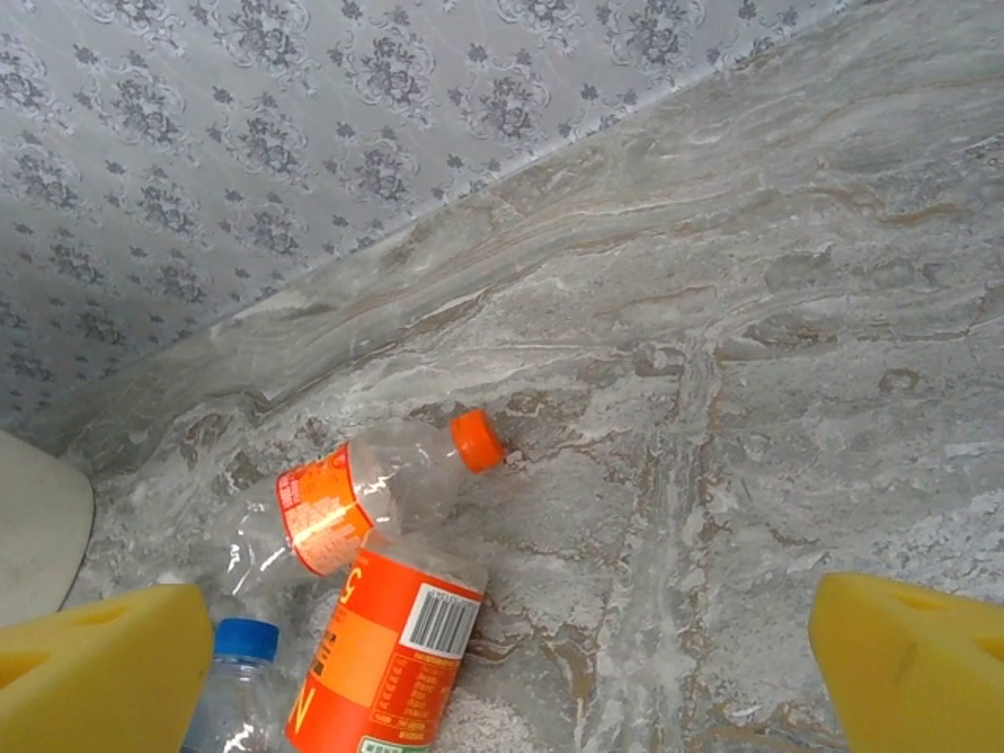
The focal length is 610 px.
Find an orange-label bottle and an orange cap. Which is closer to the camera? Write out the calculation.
Orange-label bottle: at (381, 675), depth ≈ 23.0 cm
Orange cap: at (476, 440), depth ≈ 30.4 cm
Compare the depths: 23.0 < 30.4
Answer: orange-label bottle
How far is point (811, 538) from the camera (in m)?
0.235
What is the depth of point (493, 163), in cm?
49.3
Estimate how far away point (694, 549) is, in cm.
25.4
